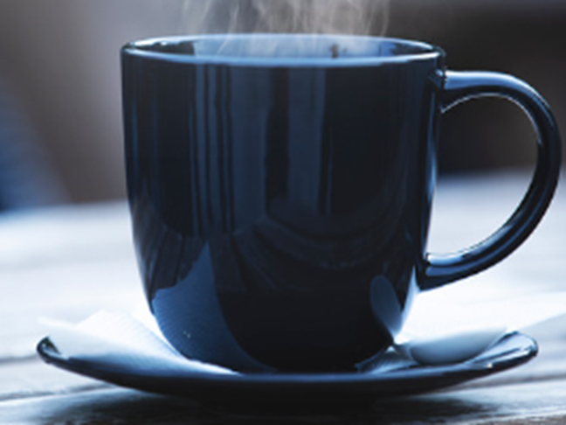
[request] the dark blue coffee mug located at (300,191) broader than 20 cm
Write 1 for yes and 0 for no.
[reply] 0
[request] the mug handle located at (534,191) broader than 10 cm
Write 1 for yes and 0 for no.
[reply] 0
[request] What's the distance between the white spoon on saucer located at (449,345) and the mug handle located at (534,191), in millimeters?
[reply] 56 mm
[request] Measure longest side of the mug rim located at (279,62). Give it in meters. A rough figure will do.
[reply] 0.09 m
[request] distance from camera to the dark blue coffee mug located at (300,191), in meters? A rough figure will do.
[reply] 0.41 m
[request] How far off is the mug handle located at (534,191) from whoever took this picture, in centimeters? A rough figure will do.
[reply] 44 cm
